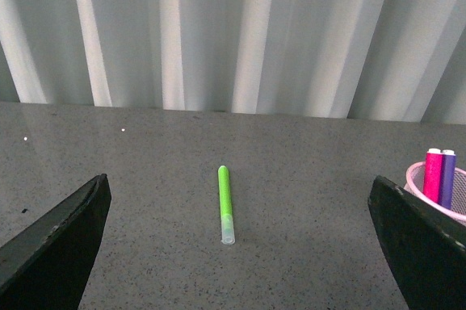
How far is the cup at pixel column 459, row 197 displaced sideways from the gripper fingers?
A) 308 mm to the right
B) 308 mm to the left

A

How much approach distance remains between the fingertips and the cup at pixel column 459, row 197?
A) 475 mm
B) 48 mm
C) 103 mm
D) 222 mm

D

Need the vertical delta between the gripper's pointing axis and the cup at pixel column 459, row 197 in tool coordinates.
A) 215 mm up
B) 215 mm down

B

